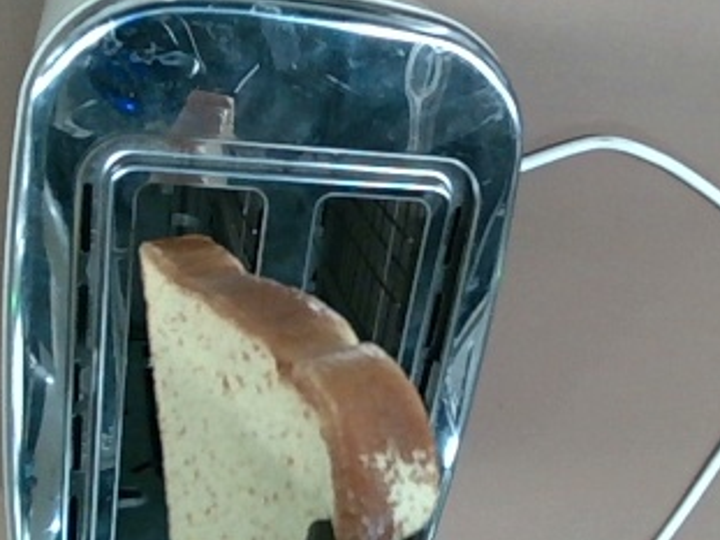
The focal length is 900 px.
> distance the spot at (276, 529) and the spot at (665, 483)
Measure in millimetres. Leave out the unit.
535
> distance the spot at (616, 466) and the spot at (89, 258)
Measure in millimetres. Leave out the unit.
460
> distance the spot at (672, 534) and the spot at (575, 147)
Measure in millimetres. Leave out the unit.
340
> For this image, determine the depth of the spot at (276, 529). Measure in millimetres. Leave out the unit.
172
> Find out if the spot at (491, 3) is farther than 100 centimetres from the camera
Nope
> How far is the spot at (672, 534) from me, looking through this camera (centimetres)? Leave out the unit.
66.6
